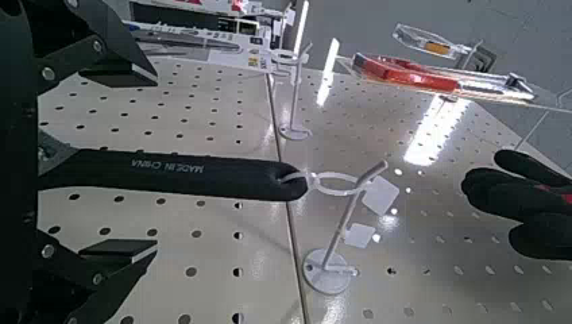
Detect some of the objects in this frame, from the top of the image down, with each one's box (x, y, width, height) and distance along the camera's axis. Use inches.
1. white pegboard hook: [278, 42, 35, 98]; 13.0 in
2. red utility knife: [353, 53, 107, 39]; 11.3 in
3. black handled tool: [39, 131, 269, 70]; 4.4 in
4. white pegboard hook: [304, 161, 85, 133]; 7.9 in

